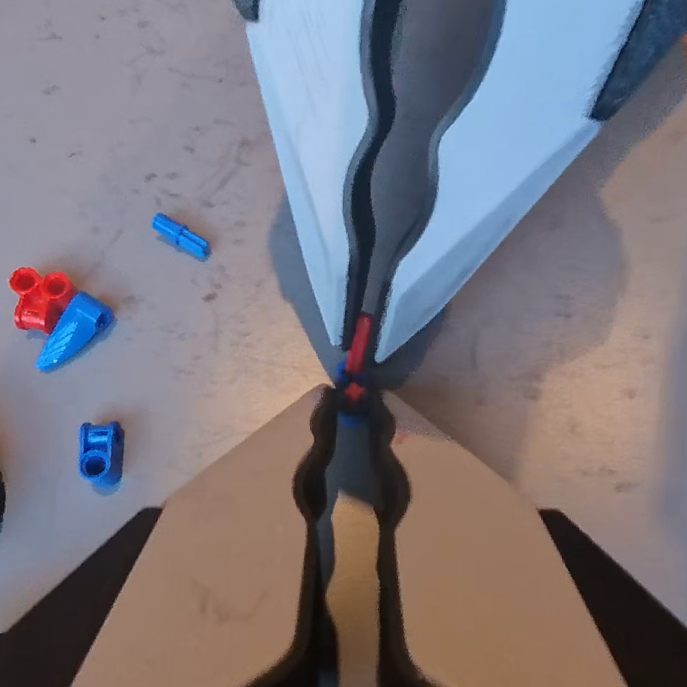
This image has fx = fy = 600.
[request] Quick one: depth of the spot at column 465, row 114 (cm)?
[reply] 11.0 cm.
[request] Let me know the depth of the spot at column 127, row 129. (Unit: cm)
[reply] 18.8 cm.
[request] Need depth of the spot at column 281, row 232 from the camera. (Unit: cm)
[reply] 17.5 cm.
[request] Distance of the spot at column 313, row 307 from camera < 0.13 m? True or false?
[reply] False.
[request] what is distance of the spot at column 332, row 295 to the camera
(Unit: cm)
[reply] 13.3 cm.
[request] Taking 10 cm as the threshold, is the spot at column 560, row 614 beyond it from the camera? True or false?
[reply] False.
